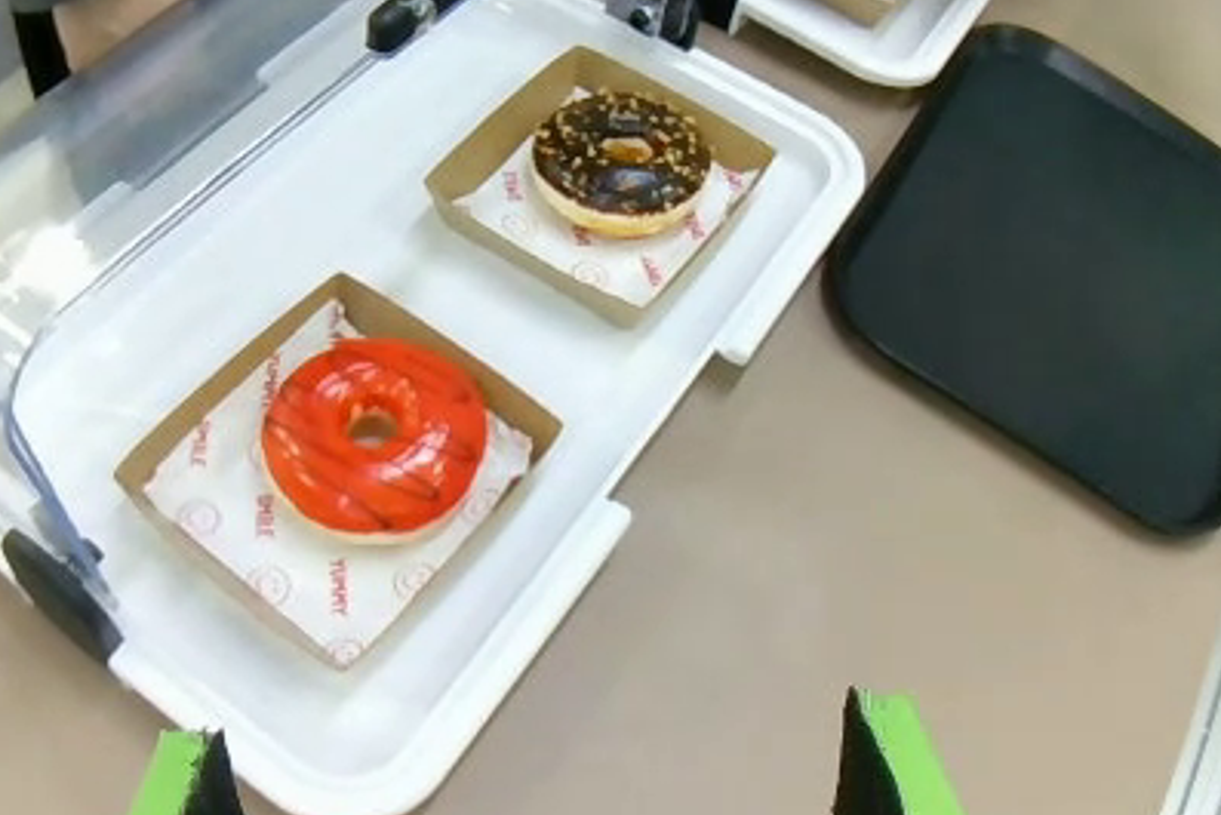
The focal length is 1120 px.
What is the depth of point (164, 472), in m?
0.475
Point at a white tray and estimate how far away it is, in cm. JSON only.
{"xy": [358, 742], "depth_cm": 41.8}
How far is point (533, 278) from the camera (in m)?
0.539
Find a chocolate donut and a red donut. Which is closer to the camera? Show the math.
Chocolate donut: at (616, 158), depth ≈ 56.3 cm
Red donut: at (376, 432), depth ≈ 46.6 cm
Comparison: 46.6 < 56.3
Closer: red donut
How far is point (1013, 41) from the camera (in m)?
0.693
